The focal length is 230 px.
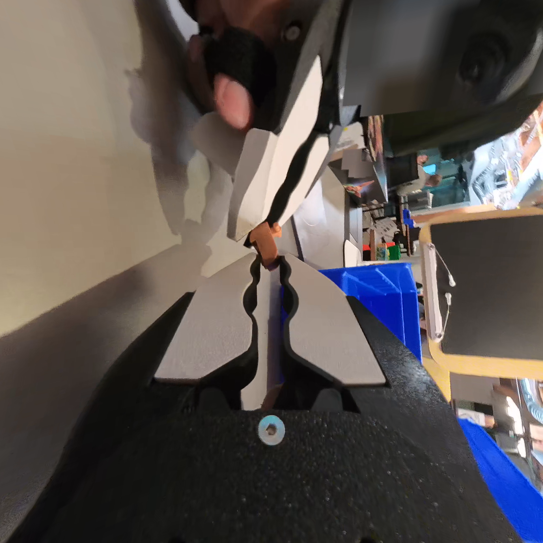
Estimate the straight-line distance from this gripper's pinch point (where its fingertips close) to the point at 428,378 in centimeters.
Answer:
9.9

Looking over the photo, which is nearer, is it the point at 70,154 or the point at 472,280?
the point at 70,154

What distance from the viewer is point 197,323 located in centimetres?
8.0

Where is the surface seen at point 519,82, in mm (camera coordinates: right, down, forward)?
(114, -87, 105)

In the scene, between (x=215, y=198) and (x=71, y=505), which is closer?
(x=71, y=505)

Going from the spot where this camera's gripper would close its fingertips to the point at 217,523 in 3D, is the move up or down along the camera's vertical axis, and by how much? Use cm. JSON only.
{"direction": "down", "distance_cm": 5.1}

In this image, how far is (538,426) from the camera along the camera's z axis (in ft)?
14.240

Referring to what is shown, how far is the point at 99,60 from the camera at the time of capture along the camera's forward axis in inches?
4.83

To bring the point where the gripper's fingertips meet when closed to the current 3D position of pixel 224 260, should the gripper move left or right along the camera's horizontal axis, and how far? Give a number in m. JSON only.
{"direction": "left", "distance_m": 0.039}

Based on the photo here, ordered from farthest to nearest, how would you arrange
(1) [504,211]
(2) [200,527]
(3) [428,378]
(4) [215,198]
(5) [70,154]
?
1. (1) [504,211]
2. (4) [215,198]
3. (5) [70,154]
4. (3) [428,378]
5. (2) [200,527]

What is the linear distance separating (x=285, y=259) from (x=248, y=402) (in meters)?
0.152

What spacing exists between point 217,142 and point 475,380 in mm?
6113

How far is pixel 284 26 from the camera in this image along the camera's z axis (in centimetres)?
9.4

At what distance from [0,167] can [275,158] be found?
0.112 m

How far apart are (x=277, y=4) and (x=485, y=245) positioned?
591mm

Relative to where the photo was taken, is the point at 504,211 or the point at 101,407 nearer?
the point at 101,407

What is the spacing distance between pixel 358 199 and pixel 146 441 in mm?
635

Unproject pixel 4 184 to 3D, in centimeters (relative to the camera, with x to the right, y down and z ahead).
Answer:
(-10.7, -3.5, 9.1)

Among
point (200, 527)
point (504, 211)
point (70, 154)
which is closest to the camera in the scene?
point (200, 527)

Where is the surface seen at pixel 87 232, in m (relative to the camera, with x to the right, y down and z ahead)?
(-0.091, -0.019, 0.113)

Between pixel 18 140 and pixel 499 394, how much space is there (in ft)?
6.984

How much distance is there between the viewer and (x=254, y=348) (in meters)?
0.075

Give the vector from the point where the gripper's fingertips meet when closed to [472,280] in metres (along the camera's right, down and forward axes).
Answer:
(0.424, 0.027, 0.335)

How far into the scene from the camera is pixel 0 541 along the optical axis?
84mm

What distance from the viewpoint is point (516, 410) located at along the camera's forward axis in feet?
3.941

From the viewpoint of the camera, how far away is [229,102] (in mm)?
105

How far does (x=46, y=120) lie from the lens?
10.3 centimetres
